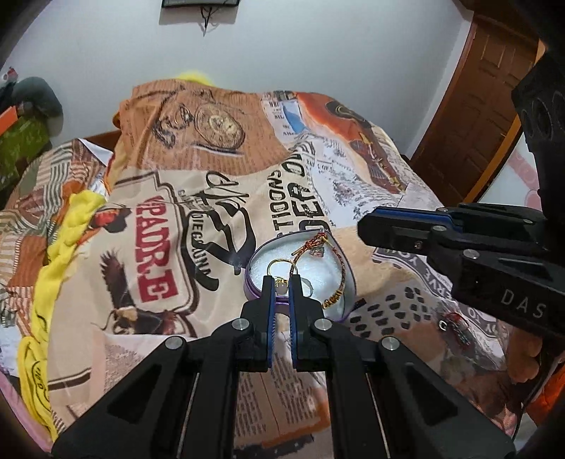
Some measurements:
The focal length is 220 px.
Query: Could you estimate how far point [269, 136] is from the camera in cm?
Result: approx. 50.7 centimeters
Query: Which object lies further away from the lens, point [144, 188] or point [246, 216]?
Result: point [144, 188]
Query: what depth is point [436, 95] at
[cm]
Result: approx. 137.7 centimeters
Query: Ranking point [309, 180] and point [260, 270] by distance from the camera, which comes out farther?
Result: point [309, 180]
